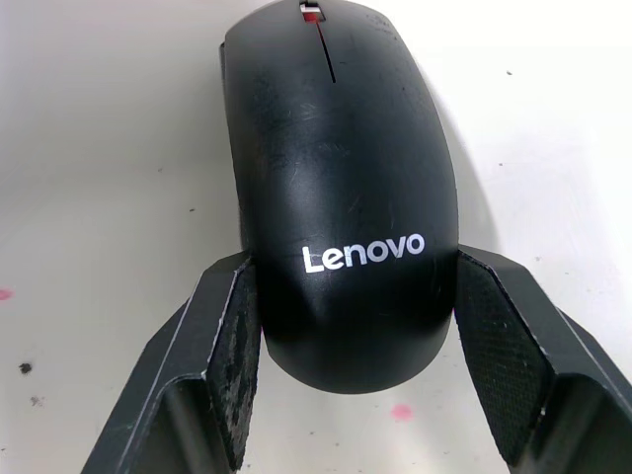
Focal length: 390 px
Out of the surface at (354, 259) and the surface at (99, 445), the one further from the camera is the surface at (354, 259).
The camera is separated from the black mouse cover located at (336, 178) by 8.2 cm.
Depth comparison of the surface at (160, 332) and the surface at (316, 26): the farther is the surface at (316, 26).
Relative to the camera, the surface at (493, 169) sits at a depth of 13.3 cm.
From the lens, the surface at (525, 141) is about 13.6 cm away.
